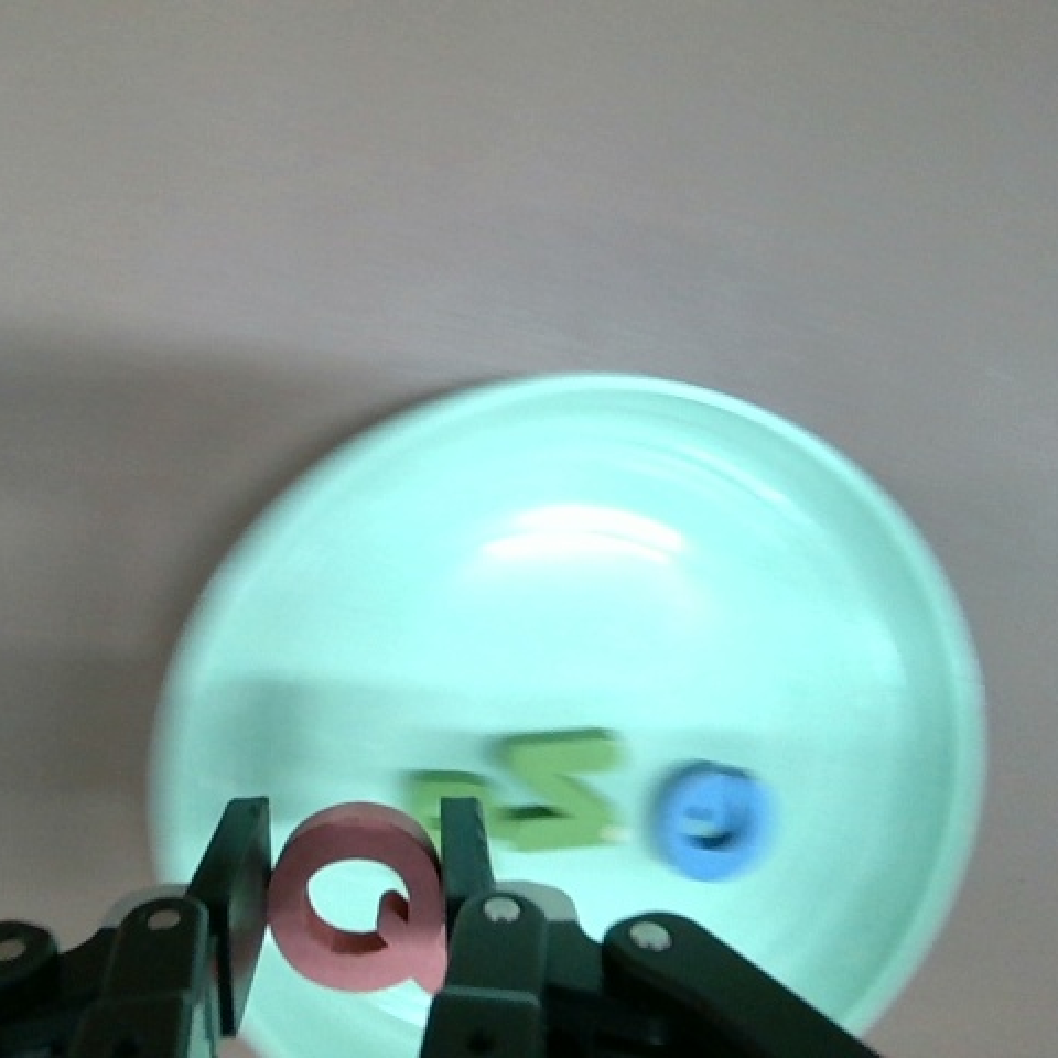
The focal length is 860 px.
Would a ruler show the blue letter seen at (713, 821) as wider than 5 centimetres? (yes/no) no
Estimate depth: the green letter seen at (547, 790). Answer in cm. about 21.6 centimetres
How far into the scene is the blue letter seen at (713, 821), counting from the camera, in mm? about 222 millimetres
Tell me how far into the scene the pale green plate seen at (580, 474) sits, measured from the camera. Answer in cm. about 20.5 centimetres
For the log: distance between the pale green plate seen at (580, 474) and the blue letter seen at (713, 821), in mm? about 99 millimetres
